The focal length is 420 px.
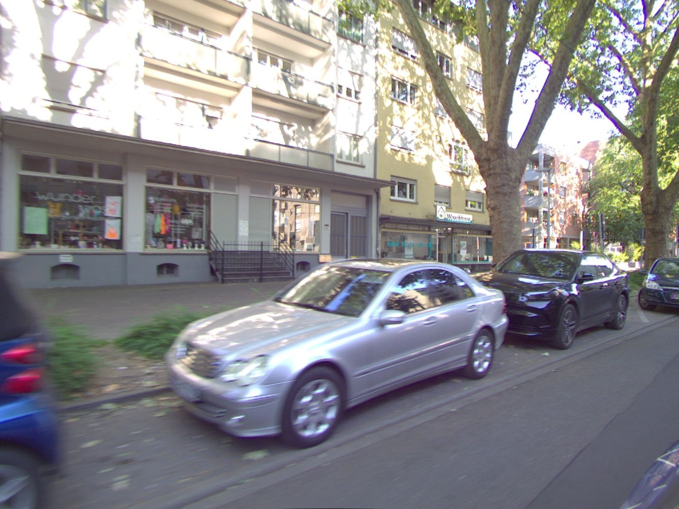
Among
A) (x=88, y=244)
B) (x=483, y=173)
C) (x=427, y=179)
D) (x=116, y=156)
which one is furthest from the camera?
(x=427, y=179)

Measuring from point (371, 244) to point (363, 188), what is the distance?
288cm

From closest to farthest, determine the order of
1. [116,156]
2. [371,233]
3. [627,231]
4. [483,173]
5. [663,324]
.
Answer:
[663,324] → [483,173] → [116,156] → [371,233] → [627,231]

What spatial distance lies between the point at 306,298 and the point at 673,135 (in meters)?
24.8

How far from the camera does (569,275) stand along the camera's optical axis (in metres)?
7.39

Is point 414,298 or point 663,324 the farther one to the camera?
point 663,324

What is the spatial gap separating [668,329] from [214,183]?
14650 millimetres

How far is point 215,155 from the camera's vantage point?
15.2 m

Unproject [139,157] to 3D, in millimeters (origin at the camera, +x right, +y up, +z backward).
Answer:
(-7040, 3301, -14655)

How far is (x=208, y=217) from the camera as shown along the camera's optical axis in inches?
679

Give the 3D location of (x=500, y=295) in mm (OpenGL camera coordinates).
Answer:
(2158, -526, -5675)

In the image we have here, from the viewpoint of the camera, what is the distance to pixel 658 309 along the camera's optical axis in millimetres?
11497

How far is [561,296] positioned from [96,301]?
10.6m

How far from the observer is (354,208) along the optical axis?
2168cm

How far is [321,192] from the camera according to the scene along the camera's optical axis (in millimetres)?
19996

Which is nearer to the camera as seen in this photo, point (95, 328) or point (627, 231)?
point (95, 328)

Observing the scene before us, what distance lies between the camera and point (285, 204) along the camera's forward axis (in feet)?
65.2

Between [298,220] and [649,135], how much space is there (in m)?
16.2

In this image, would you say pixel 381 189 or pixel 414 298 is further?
pixel 381 189

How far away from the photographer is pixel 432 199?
25.8 meters

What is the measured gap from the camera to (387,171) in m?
23.2

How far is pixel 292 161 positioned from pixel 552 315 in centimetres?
1380

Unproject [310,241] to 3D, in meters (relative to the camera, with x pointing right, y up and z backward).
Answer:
(-1.40, 0.58, -20.21)
